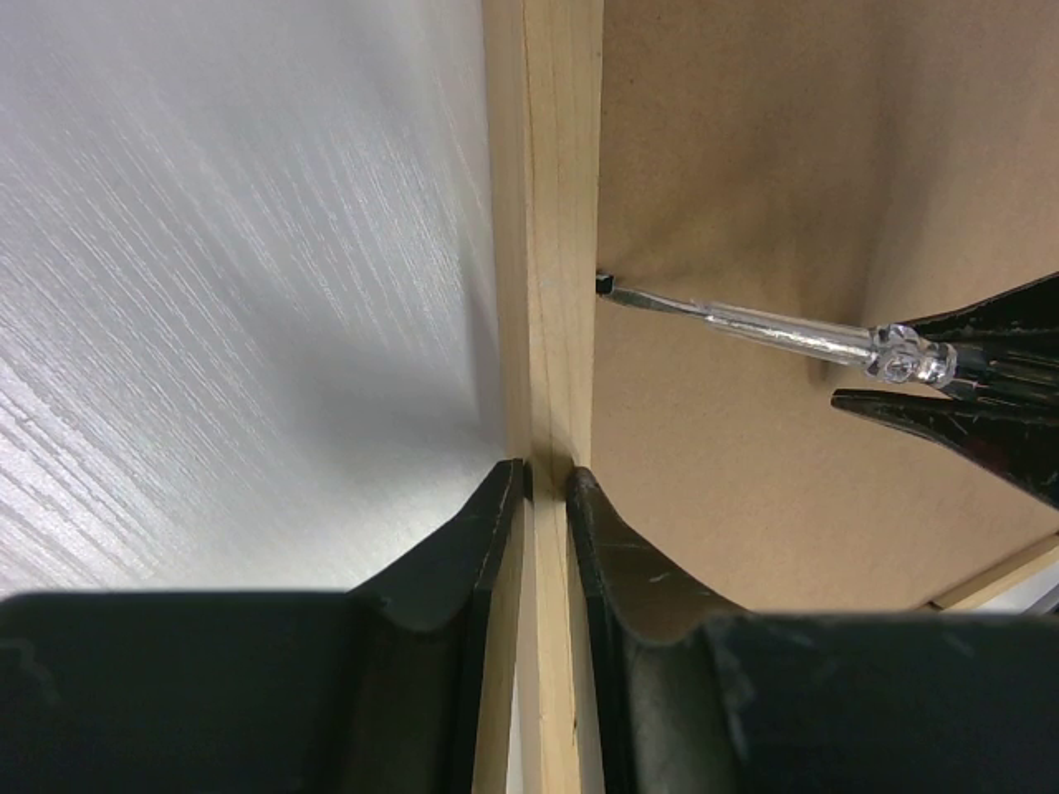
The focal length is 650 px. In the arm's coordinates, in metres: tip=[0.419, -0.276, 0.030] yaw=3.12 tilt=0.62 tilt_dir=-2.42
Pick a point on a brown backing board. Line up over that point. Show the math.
Brown backing board: at (829, 161)
Spot straight below the gripper: (542, 481)
Error right in the picture ≈ 0.079 m
Error up in the picture ≈ 0.065 m
Picture right, in the arm's axes = (cos(yaw), sin(yaw)) = (cos(3.12), sin(3.12)) = (-1.000, 0.022)
Picture up, in the arm's axes = (-sin(yaw), cos(yaw)) = (-0.022, -1.000)
Move = error right × picture right + error up × picture up = 0.079 × (-1.000, 0.022) + 0.065 × (-0.022, -1.000) = (-0.080, -0.063) m
Goal = tip + move = (0.419, -0.276) + (-0.080, -0.063) = (0.339, -0.339) m
Length of the move = √((-0.080)² + (-0.063)²) = 0.102 m
Lined up already (within 0.02 m)? 0.102 ≥ 0.02, so no
